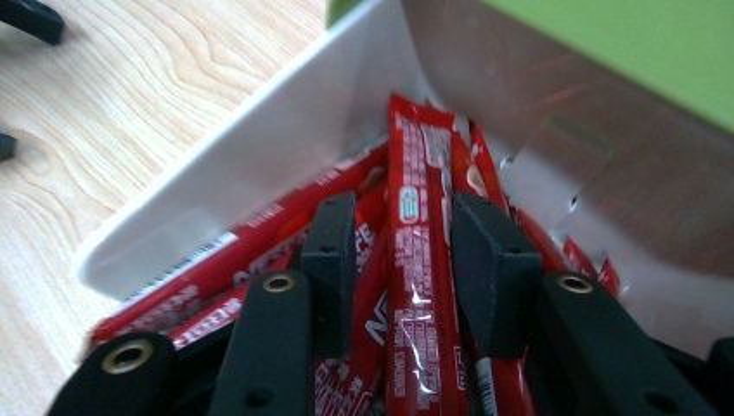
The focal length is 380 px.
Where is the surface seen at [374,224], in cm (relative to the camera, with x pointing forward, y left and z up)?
(10.5, -0.2, -0.5)

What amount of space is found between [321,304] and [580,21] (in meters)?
0.083

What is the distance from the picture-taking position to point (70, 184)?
0.695ft

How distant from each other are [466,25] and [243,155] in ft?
0.256

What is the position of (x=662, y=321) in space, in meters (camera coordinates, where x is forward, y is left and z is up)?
(0.141, -0.112, -0.043)

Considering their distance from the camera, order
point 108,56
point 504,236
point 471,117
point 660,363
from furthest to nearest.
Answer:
point 108,56
point 471,117
point 504,236
point 660,363

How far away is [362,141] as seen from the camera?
0.144 meters

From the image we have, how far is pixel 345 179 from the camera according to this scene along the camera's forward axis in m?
0.126

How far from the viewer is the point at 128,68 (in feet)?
0.818

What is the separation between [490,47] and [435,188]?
2.06 inches

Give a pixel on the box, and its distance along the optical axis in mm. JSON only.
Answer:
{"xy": [215, 174], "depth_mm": 95}

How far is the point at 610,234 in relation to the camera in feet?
0.502

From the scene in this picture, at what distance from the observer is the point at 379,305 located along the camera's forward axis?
3.40 inches

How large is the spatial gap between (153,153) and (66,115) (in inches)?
2.65

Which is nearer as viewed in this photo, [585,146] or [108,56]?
[585,146]

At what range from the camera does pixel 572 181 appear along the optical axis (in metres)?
0.145

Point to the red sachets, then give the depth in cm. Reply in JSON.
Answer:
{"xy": [260, 229], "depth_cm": 10.6}

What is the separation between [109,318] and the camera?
0.249 feet

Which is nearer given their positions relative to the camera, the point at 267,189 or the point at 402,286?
the point at 402,286
